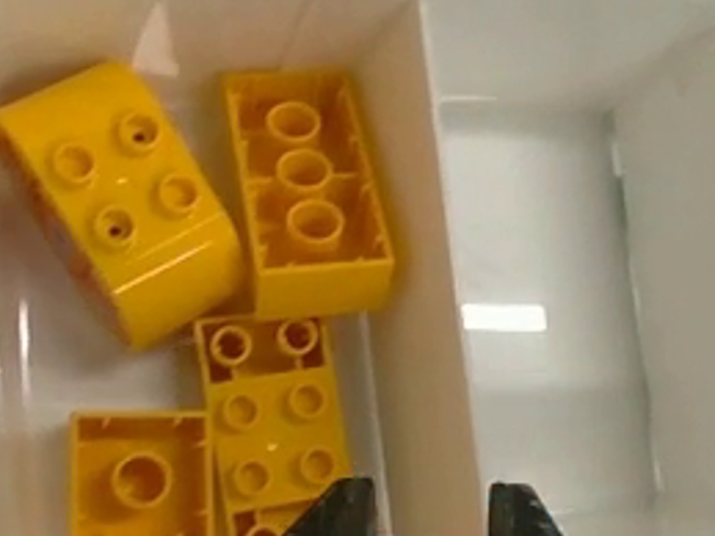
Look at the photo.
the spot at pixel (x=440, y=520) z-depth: 248 mm
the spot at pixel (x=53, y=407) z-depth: 271 mm
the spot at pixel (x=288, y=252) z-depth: 258 mm
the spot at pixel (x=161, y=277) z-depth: 248 mm
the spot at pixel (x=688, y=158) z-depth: 293 mm
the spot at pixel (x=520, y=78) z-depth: 301 mm
